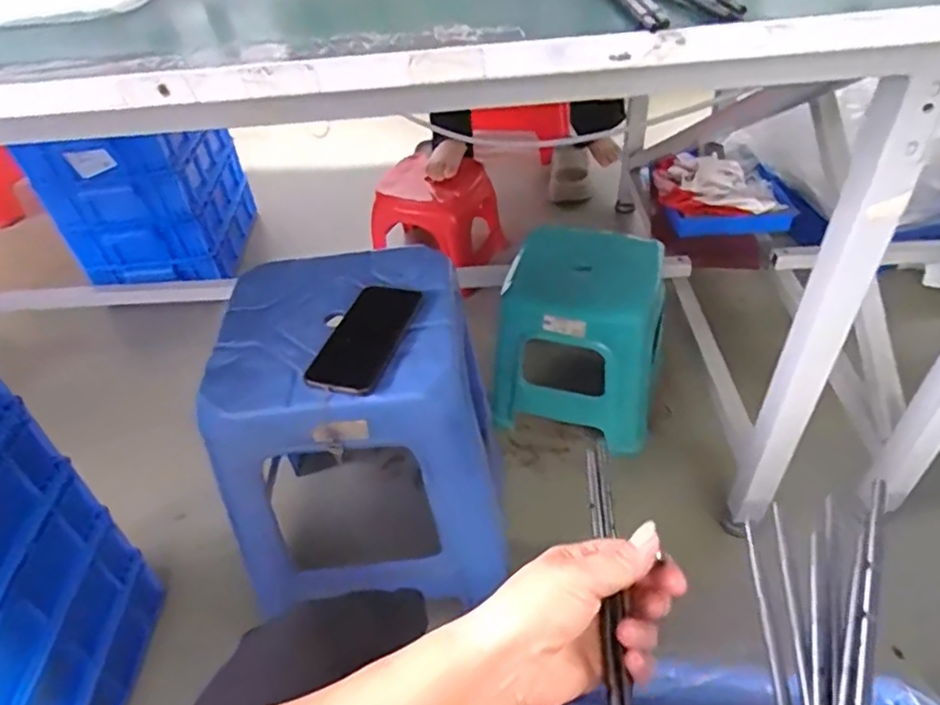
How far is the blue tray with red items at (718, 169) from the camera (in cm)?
127.6
